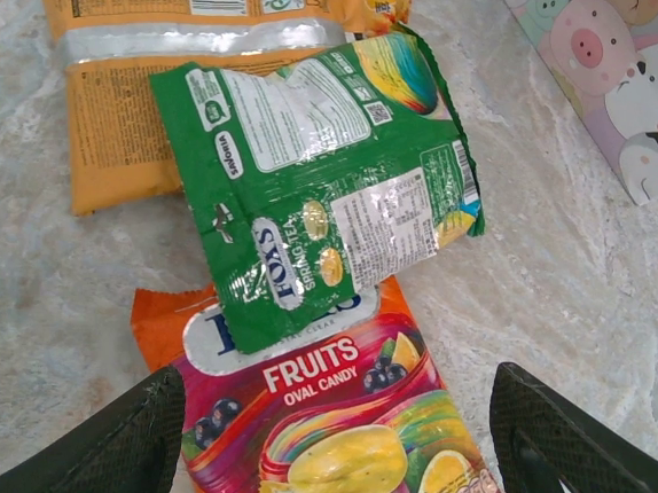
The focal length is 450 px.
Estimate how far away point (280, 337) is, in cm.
20.6
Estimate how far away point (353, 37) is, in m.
0.272
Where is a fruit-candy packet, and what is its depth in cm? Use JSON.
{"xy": [339, 415], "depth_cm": 19.5}
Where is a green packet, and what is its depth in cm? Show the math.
Pixel: (327, 169)
Endpoints: (293, 65), (365, 288)
Apparent span = sqrt((365 - 293)**2 + (288 - 65)**2) = 234 px
True span ~ 11.9 cm
Distance = focal length * true span / apparent span = 450 * 11.9 / 234 = 22.9 cm
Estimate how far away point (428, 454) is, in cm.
20.2
